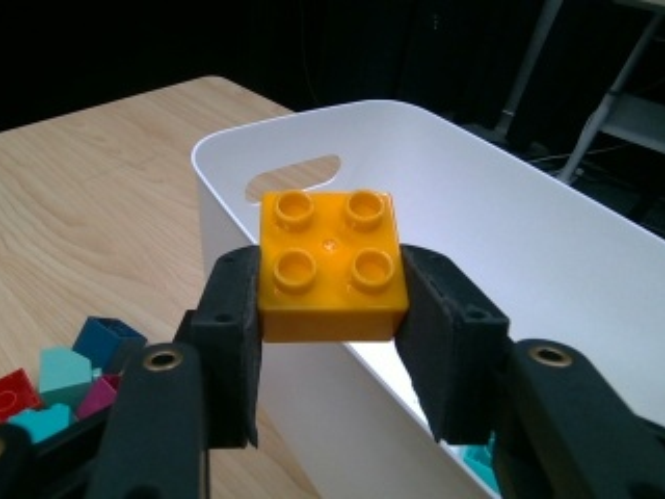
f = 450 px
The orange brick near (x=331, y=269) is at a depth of 0.098 m.
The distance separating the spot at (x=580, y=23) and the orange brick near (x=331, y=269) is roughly 2.143 m.
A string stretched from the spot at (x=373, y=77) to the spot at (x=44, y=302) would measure 1.442 m.
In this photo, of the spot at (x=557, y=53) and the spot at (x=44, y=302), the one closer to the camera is the spot at (x=44, y=302).
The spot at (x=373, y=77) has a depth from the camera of 1.574 m.
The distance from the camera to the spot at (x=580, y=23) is 1.814 m.
